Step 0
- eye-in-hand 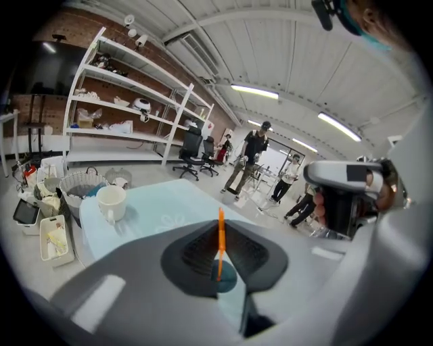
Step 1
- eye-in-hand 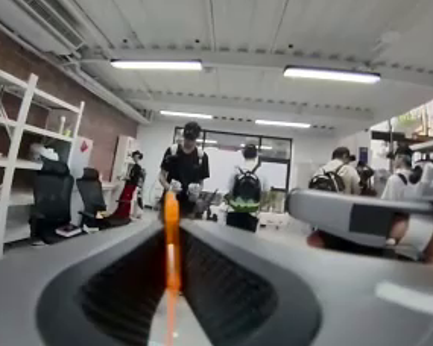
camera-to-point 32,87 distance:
1.77 m
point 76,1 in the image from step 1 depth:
1.69 m
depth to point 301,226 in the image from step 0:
2.20 m
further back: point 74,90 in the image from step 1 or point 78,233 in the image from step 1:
point 74,90 in the image from step 1
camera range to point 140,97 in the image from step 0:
1.52 m
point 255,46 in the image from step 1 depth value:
2.57 m
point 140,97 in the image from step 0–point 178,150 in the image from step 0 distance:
1.77 m
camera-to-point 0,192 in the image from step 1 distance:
1.74 m
